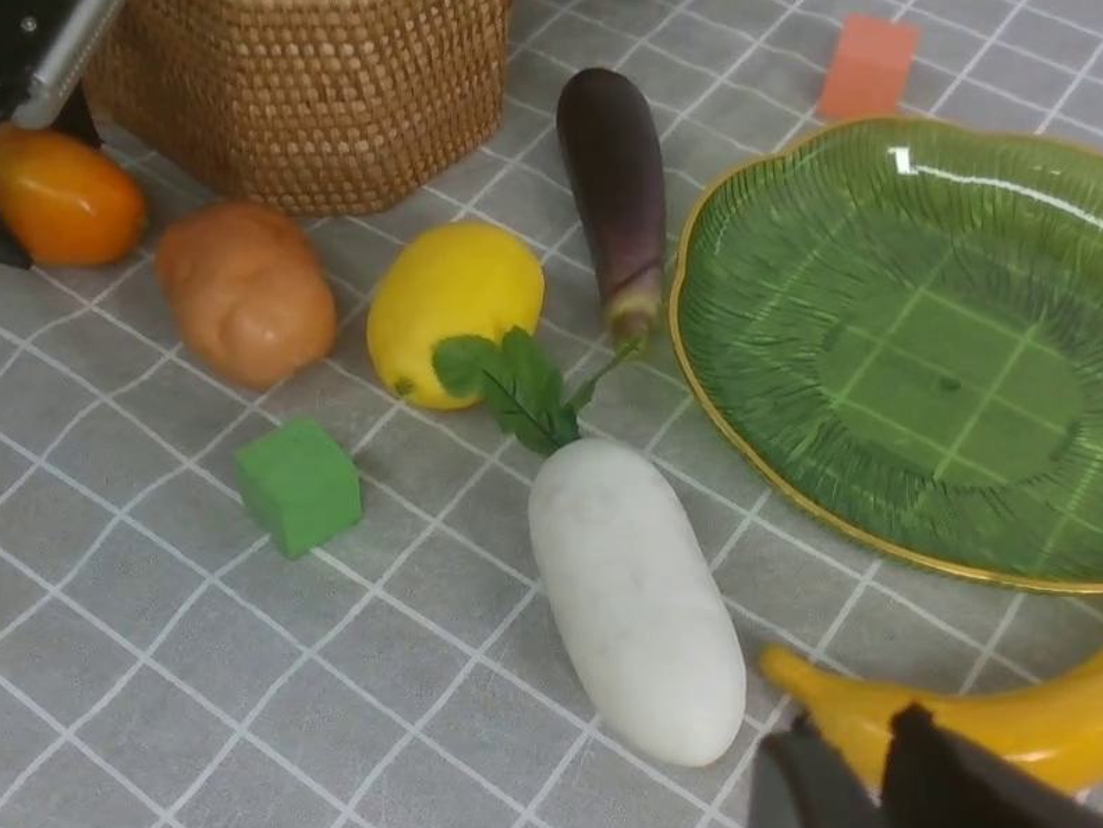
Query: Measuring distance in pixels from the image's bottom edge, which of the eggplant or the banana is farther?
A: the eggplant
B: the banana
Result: A: the eggplant
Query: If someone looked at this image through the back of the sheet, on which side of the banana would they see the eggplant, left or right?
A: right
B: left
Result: A: right
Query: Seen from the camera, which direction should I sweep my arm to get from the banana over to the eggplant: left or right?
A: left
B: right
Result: A: left
